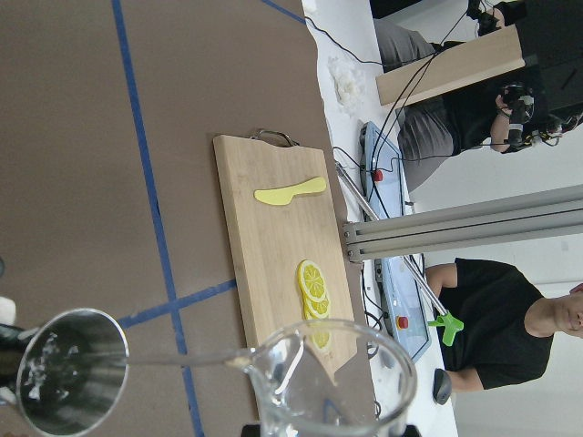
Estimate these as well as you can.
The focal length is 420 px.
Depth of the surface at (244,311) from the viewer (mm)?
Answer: The surface at (244,311) sits about 481 millimetres away.
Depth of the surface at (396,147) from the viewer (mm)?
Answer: It's roughly 1287 millimetres from the lens.
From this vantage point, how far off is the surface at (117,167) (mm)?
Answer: Its depth is about 386 millimetres.
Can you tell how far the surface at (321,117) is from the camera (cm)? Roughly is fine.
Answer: Somewhere near 73 centimetres.
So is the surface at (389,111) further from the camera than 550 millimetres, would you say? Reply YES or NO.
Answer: YES
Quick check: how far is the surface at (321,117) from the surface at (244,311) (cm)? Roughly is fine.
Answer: About 39 centimetres, straight-line.
